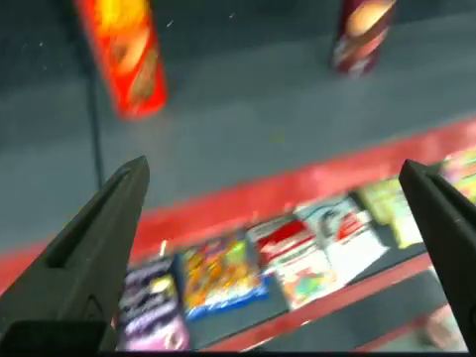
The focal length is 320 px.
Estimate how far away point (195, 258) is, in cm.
67.9
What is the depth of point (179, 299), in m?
0.641
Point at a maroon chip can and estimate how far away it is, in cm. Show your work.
Pixel: (366, 14)
Opposite edges: (338, 30), (383, 39)
Size in the image = sqrt((383 - 338)^2 + (39 - 30)^2) = 46 px
Real size: about 6.2 cm
Depth = focal length * real size / size in the image = 320 * 6.2 / 46 = 43.1 cm
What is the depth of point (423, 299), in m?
1.038
